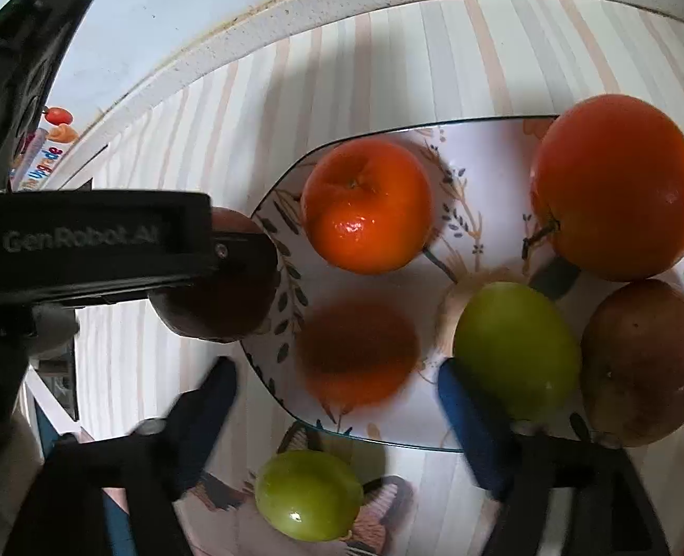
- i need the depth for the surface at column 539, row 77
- 15.0 centimeters
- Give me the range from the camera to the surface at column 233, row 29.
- 23.1 centimeters
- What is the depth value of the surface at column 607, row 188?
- 7.4 centimeters
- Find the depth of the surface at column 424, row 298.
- 16.1 centimeters
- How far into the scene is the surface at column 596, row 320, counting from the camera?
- 9.4 centimeters
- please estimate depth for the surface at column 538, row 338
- 9.6 centimeters
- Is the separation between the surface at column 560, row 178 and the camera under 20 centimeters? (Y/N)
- Y
